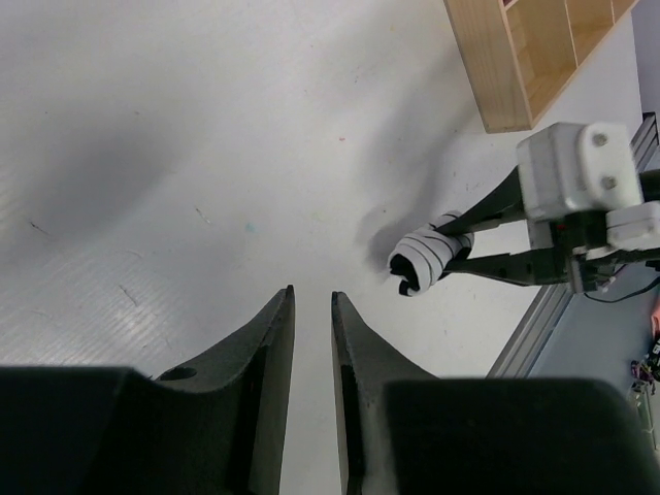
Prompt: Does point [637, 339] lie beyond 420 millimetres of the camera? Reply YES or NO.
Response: YES.

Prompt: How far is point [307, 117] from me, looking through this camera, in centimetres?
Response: 30 centimetres.

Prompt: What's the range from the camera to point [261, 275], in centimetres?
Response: 29 centimetres.

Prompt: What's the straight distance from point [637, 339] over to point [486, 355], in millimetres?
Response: 612 millimetres.

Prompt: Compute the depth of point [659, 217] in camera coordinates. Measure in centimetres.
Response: 16 centimetres.

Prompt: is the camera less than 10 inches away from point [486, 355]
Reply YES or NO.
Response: NO.

